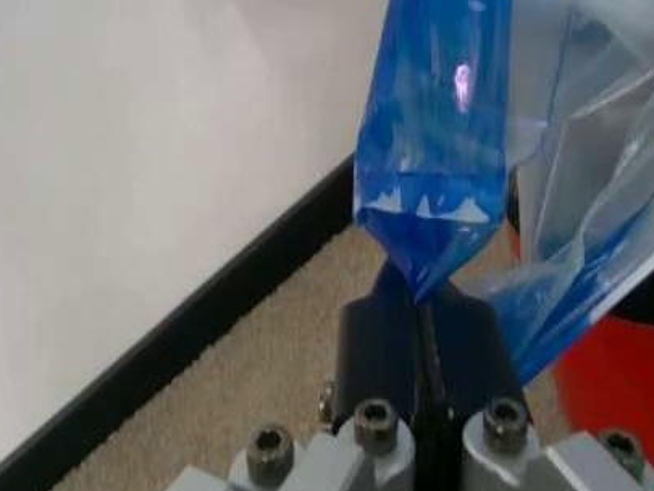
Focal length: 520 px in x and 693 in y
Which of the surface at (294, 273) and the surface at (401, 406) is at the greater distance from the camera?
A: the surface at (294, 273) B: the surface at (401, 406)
A
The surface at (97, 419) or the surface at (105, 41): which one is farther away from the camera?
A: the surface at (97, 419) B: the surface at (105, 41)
A
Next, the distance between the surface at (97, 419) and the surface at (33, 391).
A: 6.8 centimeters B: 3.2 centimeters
A
